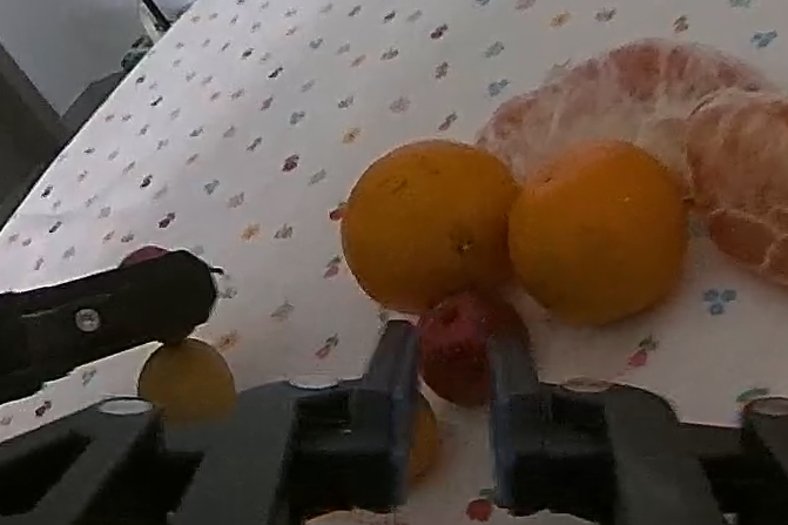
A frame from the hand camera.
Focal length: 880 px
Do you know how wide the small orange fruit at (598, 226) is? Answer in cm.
3.7 cm
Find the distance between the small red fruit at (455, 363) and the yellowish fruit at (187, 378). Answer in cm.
7.5 cm
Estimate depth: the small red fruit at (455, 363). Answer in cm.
17.7 cm
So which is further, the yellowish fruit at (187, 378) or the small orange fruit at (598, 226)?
the yellowish fruit
